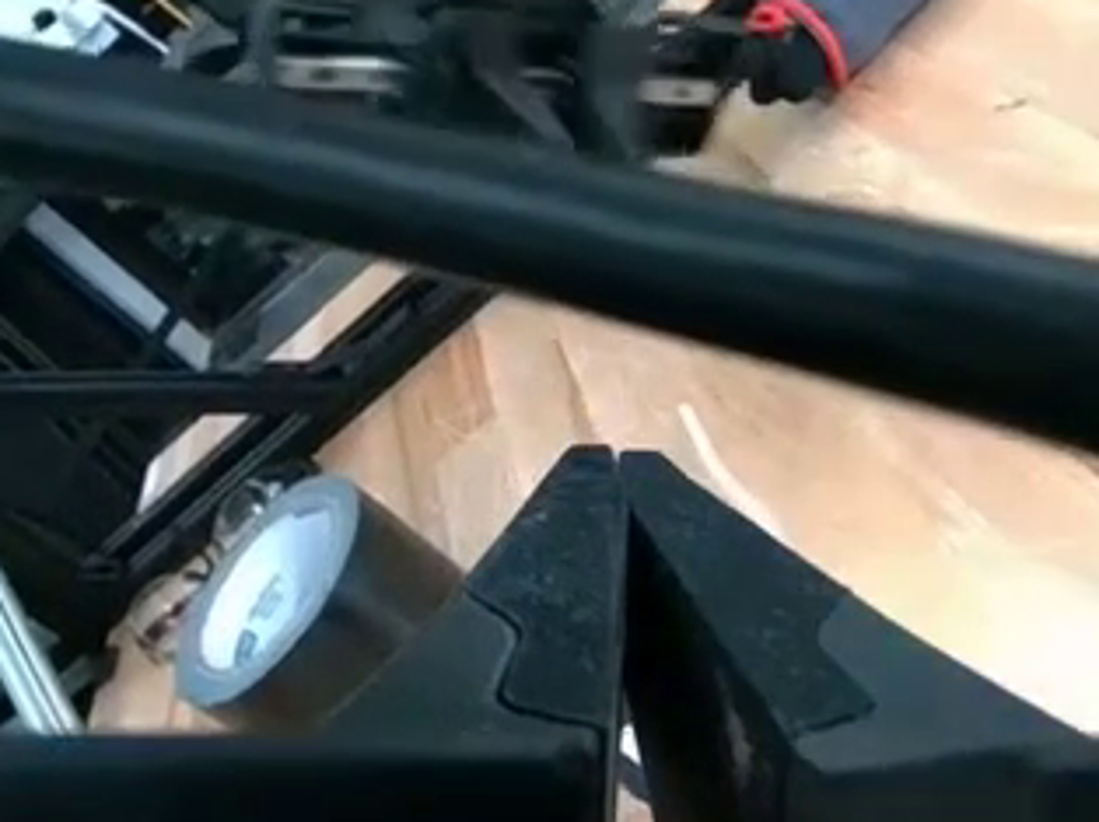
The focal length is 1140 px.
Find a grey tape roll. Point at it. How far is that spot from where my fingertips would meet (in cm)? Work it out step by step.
Where the fingertips would meet: at (621, 493), depth ≈ 10.9 cm
Grey tape roll: at (330, 578), depth ≈ 41.6 cm
Ahead = object depth - fingertip depth = 41.6 - 10.9 = 30.7 cm
Right of the fingertips ≈ -7.7 cm
Down from the fingertips ≈ 8.4 cm
Total distance = √(ahead² + right² + down²) = √(30.7² + (-7.7)² + 8.4²) = 32.7 cm
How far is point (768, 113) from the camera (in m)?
0.588
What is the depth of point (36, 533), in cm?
69.7
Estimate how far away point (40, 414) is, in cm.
65.5
